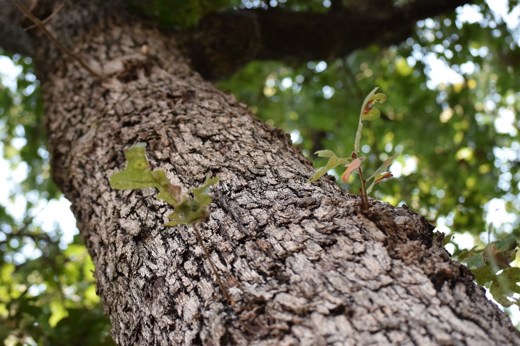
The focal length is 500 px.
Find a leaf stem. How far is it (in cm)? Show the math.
Pixel: (213, 265)
Edges: (191, 223), (232, 305)
Span in pixels = √((232 - 191)² + (305 - 223)²) = 92 px
Physical span ≈ 5.3 cm
Depth = focal length × physical span / span in pixels = 500 × 5.3 / 92 = 28.8 cm
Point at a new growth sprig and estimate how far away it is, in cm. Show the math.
Pixel: (172, 196)
Edges: (124, 152), (234, 303)
Span in pixels = √((234 - 124)² + (303 - 152)²) = 187 px
Physical span ≈ 10.6 cm
Depth = focal length × physical span / span in pixels = 500 × 10.6 / 187 = 28.3 cm
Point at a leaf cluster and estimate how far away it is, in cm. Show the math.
Pixel: (354, 159)
Edges: (347, 181), (377, 88)
Span in pixels = √((377 - 347)² + (181 - 88)²) = 98 px
Physical span ≈ 6.0 cm
Depth = focal length × physical span / span in pixels = 500 × 6.0 / 98 = 30.6 cm
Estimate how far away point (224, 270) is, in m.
0.31
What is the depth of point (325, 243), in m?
0.31
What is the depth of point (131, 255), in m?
0.37
